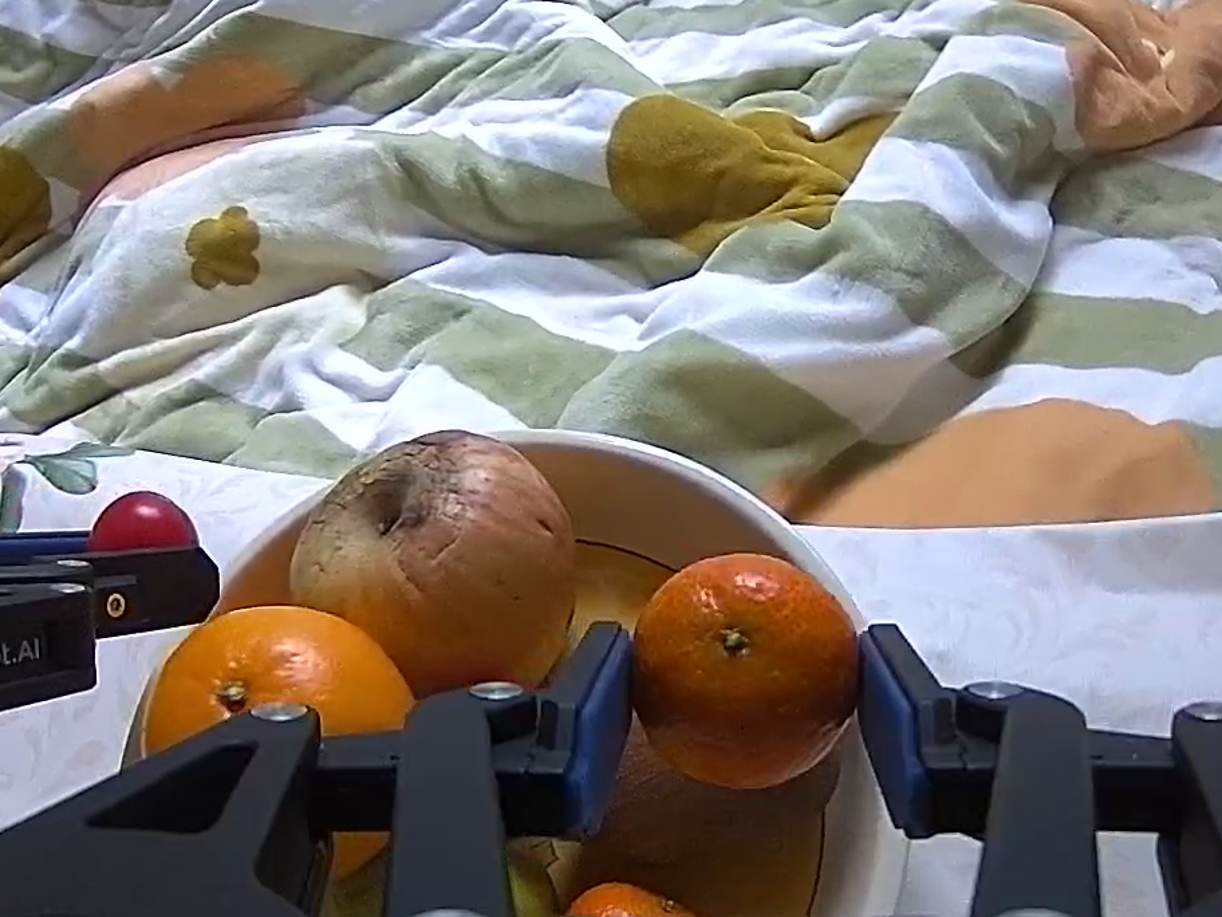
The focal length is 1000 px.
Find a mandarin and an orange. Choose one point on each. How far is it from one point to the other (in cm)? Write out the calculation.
Mandarin: at (748, 669), depth ≈ 12.7 cm
Orange: at (276, 680), depth ≈ 16.4 cm
Offset across the image ≈ 8.7 cm
Depth offset = 16.4 - 12.7 = 3.7 cm
Straight-line distance = sqrt(offset across the image^2 + depth offset^2) = sqrt(8.7^2 + 3.7^2) = 9.5 cm
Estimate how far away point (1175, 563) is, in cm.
26.5
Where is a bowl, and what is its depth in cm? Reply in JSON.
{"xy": [720, 498], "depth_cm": 24.7}
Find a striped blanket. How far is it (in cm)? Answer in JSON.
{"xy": [725, 191], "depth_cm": 60.9}
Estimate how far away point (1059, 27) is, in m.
0.654
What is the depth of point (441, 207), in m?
0.656
